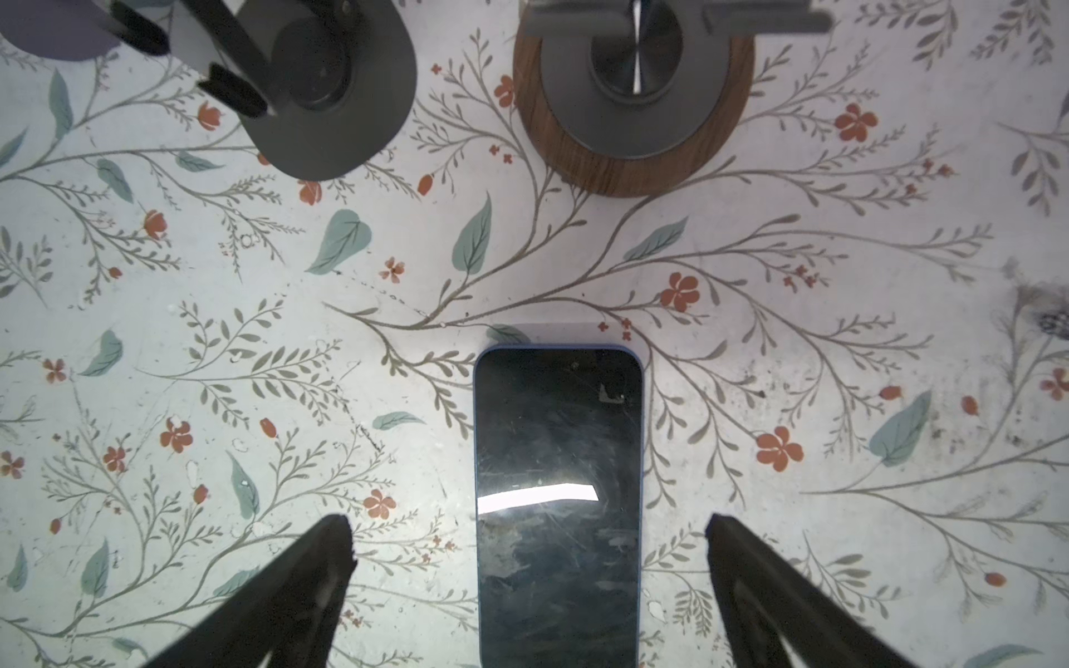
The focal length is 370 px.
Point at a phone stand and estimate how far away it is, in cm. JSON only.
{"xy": [634, 98], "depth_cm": 14.4}
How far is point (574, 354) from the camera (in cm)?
15.4
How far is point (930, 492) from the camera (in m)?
0.16
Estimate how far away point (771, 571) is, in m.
0.07
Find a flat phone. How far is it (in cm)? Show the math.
Location: (559, 492)
Opposite edges: (477, 507), (640, 507)
Apparent span = 640 − 477 = 163 px
Real span ≈ 7.0 cm
Distance from the camera = focal length × real span / apparent span = 370 × 7.0 / 163 = 15.9 cm
